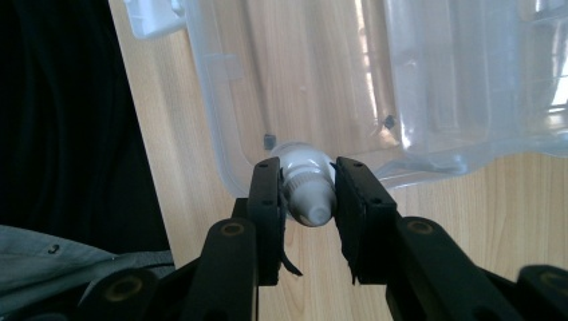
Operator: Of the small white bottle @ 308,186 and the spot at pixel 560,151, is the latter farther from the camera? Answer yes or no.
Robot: Yes
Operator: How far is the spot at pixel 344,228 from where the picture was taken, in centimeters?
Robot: Roughly 8.7 cm.
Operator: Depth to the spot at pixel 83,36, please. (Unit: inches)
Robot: Its depth is about 11.2 in.
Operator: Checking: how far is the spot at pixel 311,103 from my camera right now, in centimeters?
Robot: Approximately 27.7 cm.
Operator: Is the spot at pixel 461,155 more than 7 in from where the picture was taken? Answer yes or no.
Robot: Yes
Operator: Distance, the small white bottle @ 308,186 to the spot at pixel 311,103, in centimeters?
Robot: Somewhere around 19.3 cm.
